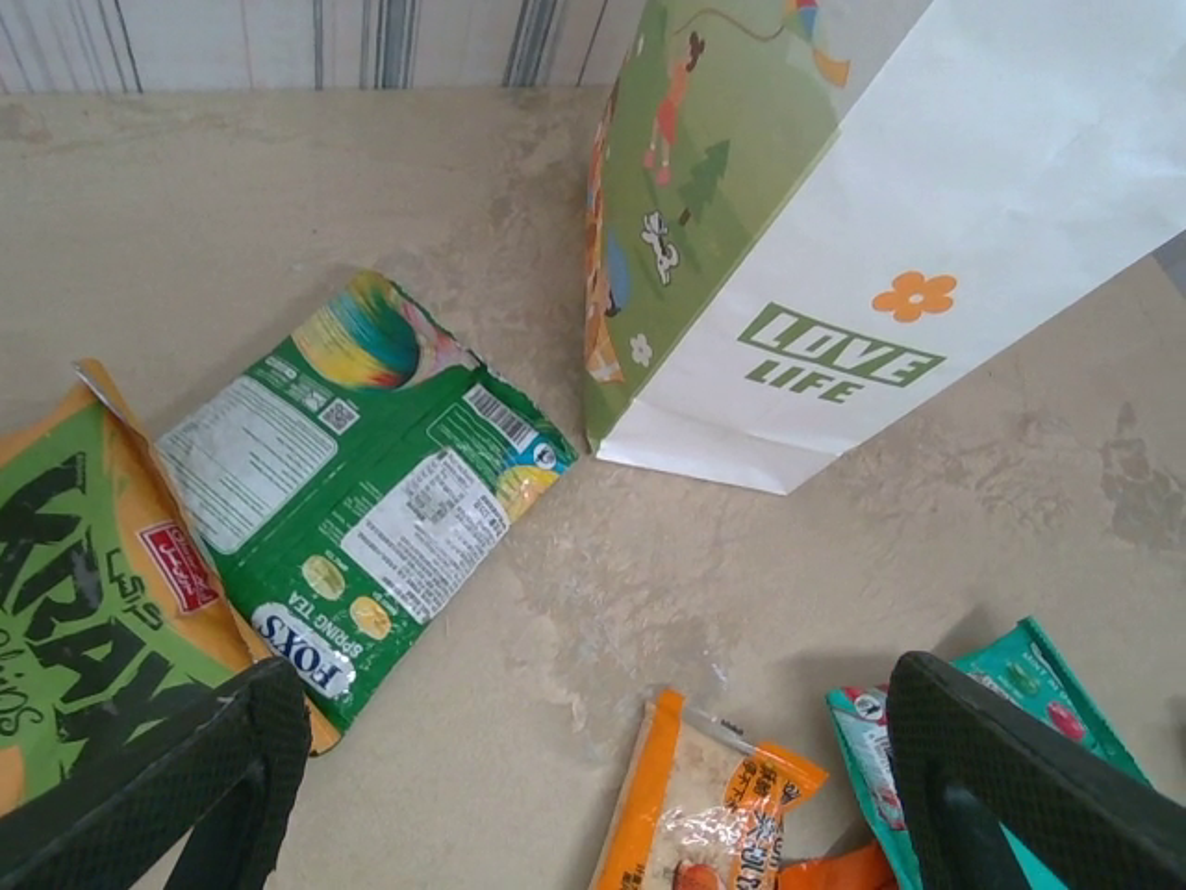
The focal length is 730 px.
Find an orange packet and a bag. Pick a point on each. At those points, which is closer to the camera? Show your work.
Orange packet: pixel (706, 796), depth ≈ 28.7 cm
Bag: pixel (845, 193), depth ≈ 20.2 cm
Compare the depths: 20.2 < 28.7
Closer: bag
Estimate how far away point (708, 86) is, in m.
0.238
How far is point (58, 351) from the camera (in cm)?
29.7
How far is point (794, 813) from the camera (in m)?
0.313
